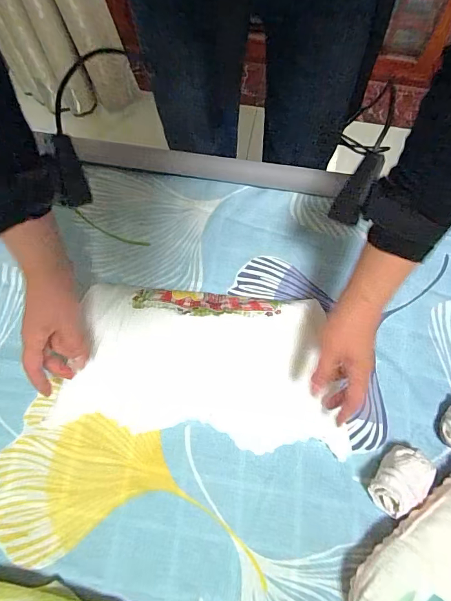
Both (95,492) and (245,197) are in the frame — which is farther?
(245,197)

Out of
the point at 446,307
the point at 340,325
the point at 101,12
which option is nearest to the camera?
the point at 340,325

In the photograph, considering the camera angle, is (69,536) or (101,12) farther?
(101,12)

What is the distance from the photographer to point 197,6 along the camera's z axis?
0.416 m

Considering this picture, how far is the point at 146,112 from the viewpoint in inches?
49.88

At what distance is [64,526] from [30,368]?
19.4 cm

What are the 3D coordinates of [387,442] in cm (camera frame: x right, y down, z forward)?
(19.7, 17.3, 46.8)

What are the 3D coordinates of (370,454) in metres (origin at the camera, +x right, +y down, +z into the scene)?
(0.176, 0.187, 0.467)

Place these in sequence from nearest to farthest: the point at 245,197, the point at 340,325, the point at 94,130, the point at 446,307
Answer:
the point at 340,325 < the point at 446,307 < the point at 245,197 < the point at 94,130

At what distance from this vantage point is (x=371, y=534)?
439 mm

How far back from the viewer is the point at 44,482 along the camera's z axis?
47.2 cm

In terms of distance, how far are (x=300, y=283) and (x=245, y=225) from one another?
11.7cm

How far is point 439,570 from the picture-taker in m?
0.382

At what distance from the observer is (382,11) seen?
1.396 feet

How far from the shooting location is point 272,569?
1.438 feet

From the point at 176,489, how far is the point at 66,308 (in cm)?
24.7

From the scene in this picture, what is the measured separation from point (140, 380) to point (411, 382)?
1.130ft

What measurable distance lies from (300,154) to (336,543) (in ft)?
1.738

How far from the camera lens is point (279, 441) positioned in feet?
1.554

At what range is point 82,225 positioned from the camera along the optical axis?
0.560 metres

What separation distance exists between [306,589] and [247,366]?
249 mm

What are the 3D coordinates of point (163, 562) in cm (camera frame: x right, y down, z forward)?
(-6.9, 29.2, 43.9)
